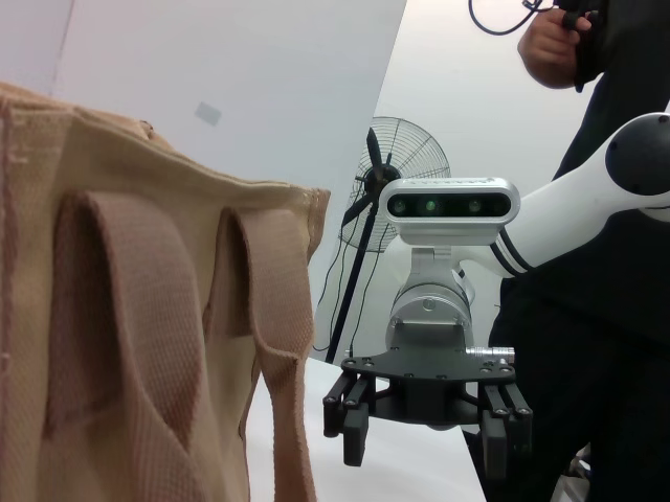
<question>The spot at (400, 134) and the spot at (169, 24): distance? [millimeters]</question>
<answer>The distance from the spot at (400, 134) to the spot at (169, 24) is 1720 mm.</answer>
<question>Distance of the spot at (218, 136) from the lens? [millimeters]</question>
<answer>The spot at (218, 136) has a depth from the camera of 815 mm.</answer>
<question>Tell me the distance from the viewpoint to the spot at (169, 24). [millimeters]</question>
<answer>From where the picture was taken, the spot at (169, 24) is about 796 mm away.</answer>
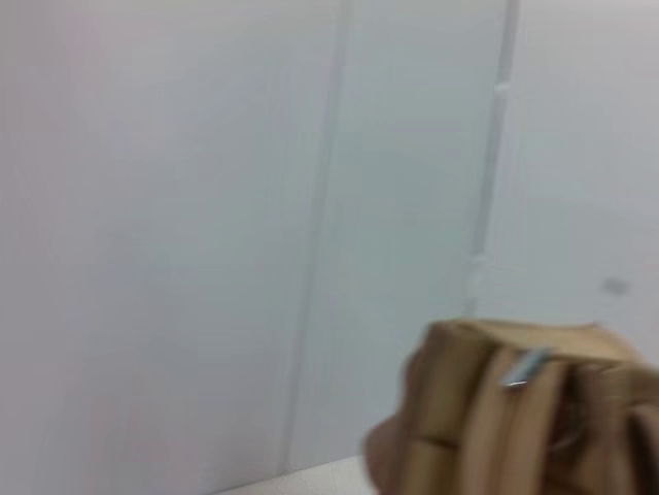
<question>The spot at (425, 232) and the spot at (84, 441): distance? [millimeters]</question>
<answer>The distance from the spot at (425, 232) to the spot at (84, 441) is 514 mm.</answer>
<question>Distance of the spot at (84, 441) from the lens? [millimeters]</question>
<answer>The spot at (84, 441) has a depth from the camera of 492 mm.</answer>
<question>Tell me the distance from the viewpoint to the spot at (425, 232). [millimeters]</question>
<answer>From where the picture was taken, the spot at (425, 232) is about 851 mm away.</answer>
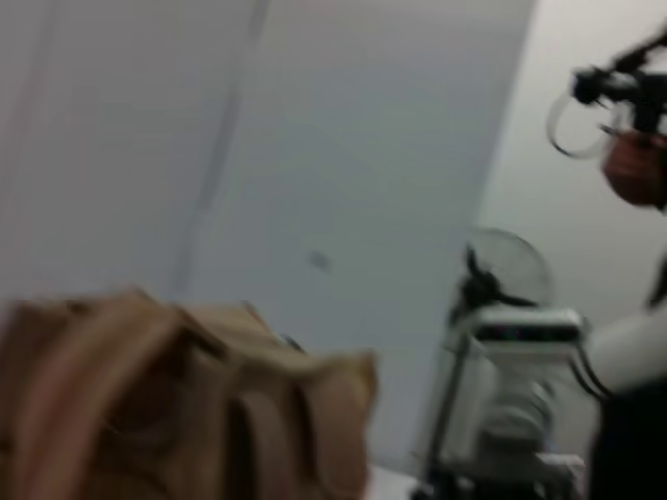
<question>The spot at (548, 91) and the spot at (399, 73): distance? [millimeters]</question>
<answer>The distance from the spot at (548, 91) to the spot at (399, 73) is 1367 mm.</answer>
<question>Distance of the spot at (399, 73) from the lens? [millimeters]</question>
<answer>The spot at (399, 73) has a depth from the camera of 925 mm.</answer>
<question>Tell me the distance from the viewpoint to the spot at (159, 235). [millimeters]</question>
<answer>From where the picture was taken, the spot at (159, 235) is about 827 mm away.</answer>
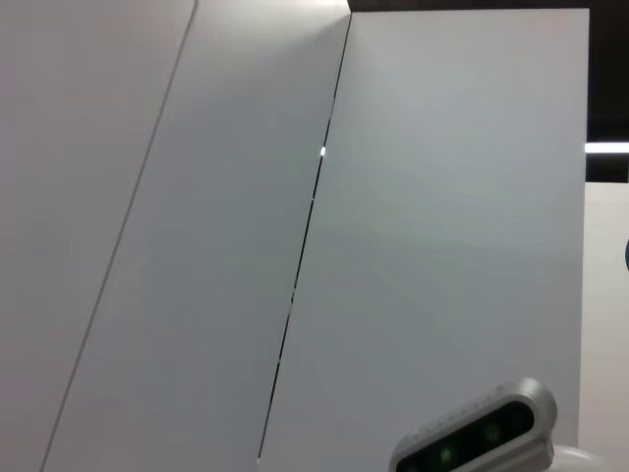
<question>The spot at (408, 150) and the spot at (280, 403): distance? [millimeters]</question>
<answer>The distance from the spot at (408, 150) to the spot at (280, 403) is 429 mm.</answer>
<question>Distance of the spot at (60, 267) from the lens? [millimeters]</question>
<answer>The spot at (60, 267) has a depth from the camera of 453 mm.</answer>
<question>Tell me the distance from the viewpoint to the spot at (617, 238). [millimeters]</question>
<answer>From where the picture was taken, the spot at (617, 238) is about 2044 mm away.</answer>
